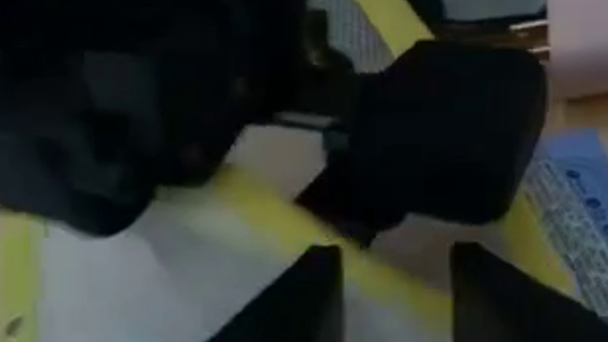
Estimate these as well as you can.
How far is the spot at column 331, row 280 away from the spot at column 298, row 38 in millimetres? 102 millimeters
What's the distance from my viewpoint to the spot at column 427, row 246 in millimetres? 224 millimeters
In this picture, how far from the camera is the spot at column 282, row 177 in millimetres? 274 millimeters
